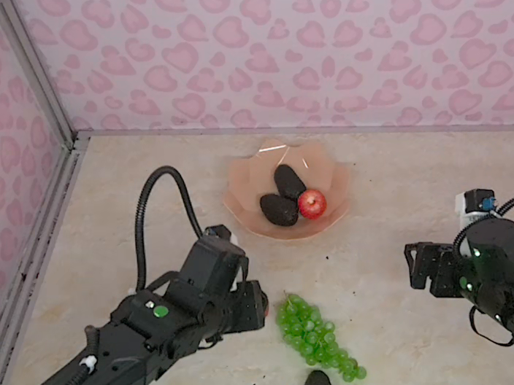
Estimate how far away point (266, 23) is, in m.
1.066
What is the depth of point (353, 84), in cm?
117.3
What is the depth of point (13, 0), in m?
1.003
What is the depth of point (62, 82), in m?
1.167
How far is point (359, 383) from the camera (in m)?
0.873
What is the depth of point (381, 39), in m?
1.085
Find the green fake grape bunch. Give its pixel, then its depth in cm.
(298, 321), 90.7 cm
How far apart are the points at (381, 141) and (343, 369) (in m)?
0.531
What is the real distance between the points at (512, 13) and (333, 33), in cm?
34.5
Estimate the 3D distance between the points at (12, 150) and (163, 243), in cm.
34.9
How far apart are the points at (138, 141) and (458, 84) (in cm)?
71.6
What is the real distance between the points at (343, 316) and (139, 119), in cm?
65.0
